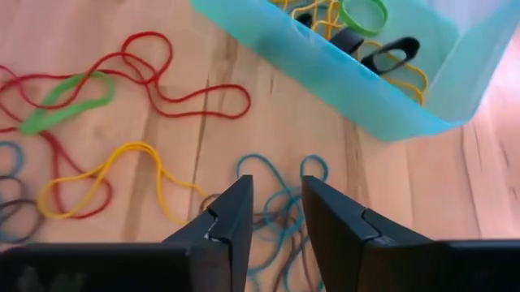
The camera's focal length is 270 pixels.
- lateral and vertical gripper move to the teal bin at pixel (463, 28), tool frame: 20.2 cm to the right, 7.3 cm up.
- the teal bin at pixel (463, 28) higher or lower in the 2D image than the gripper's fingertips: Higher.
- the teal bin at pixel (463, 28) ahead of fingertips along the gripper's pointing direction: 20.1 cm.
